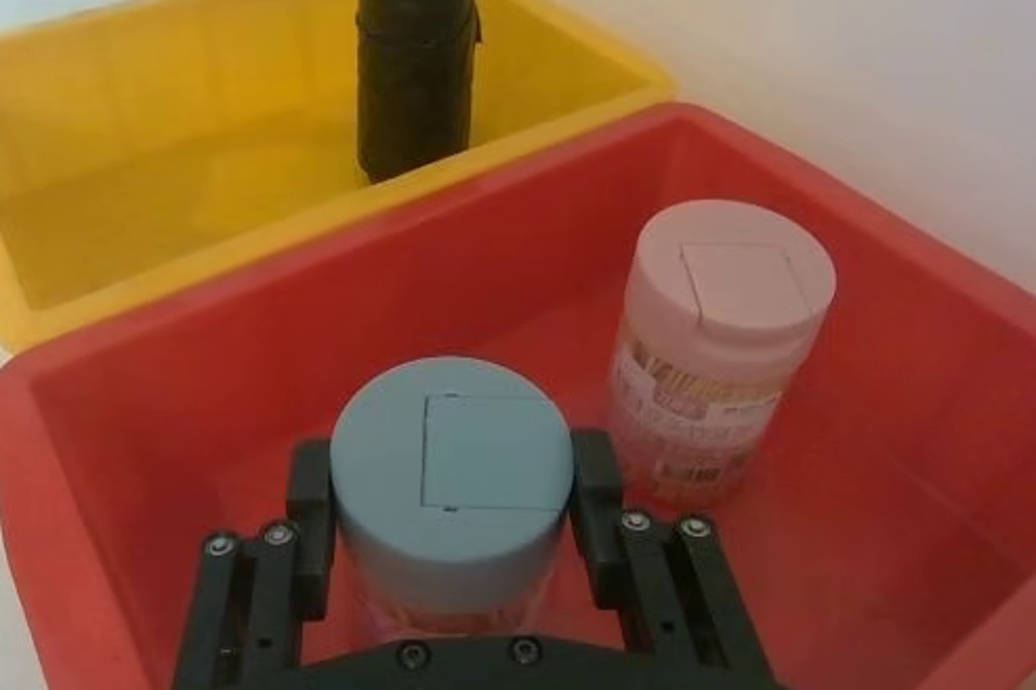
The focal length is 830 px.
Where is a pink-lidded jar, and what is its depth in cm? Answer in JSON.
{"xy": [719, 341], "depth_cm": 19.6}
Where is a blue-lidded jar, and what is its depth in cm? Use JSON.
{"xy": [446, 482], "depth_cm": 16.3}
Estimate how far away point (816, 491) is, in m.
0.247
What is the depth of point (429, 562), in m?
0.155
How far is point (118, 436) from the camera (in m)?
0.217
